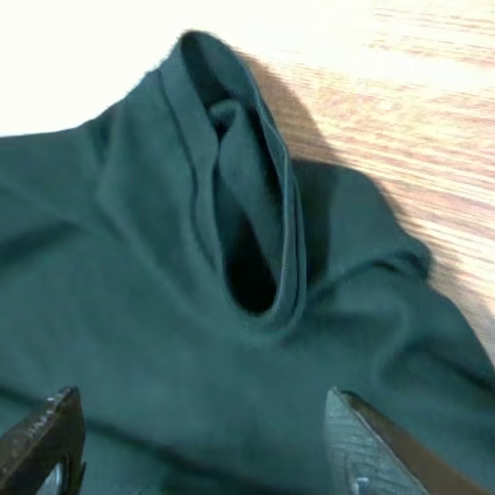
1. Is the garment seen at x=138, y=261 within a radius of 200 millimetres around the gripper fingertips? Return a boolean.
True
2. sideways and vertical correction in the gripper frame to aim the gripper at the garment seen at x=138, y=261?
Left by 39 millimetres / down by 29 millimetres
